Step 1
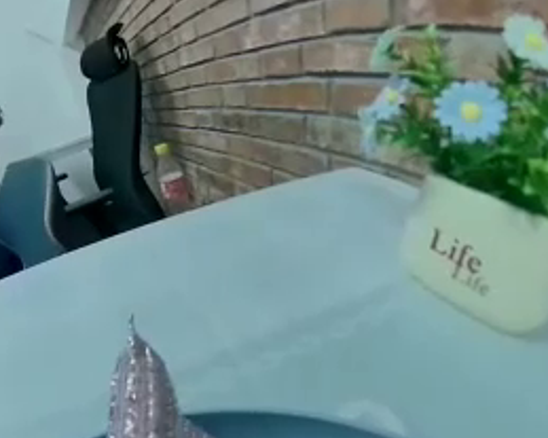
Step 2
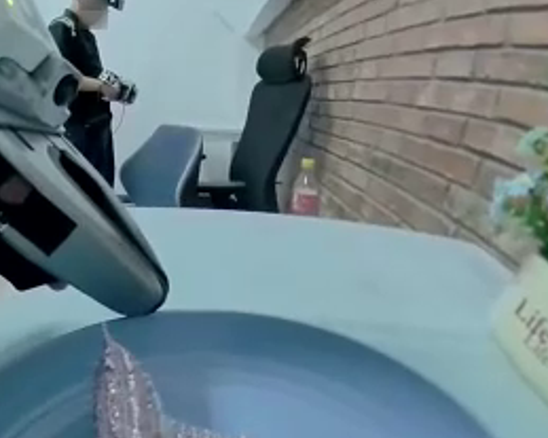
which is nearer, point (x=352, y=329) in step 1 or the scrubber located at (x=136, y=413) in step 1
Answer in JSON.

{"answer": "scrubber located at (x=136, y=413) in step 1"}

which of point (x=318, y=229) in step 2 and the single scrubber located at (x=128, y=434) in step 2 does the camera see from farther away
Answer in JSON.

{"answer": "point (x=318, y=229) in step 2"}

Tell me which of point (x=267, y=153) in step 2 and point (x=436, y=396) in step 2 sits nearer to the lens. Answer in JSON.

{"answer": "point (x=436, y=396) in step 2"}

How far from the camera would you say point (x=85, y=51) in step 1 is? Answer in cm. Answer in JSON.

{"answer_cm": 115.6}

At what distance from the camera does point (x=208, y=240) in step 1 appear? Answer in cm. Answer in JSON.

{"answer_cm": 32.0}

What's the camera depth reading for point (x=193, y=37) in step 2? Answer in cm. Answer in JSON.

{"answer_cm": 257.2}

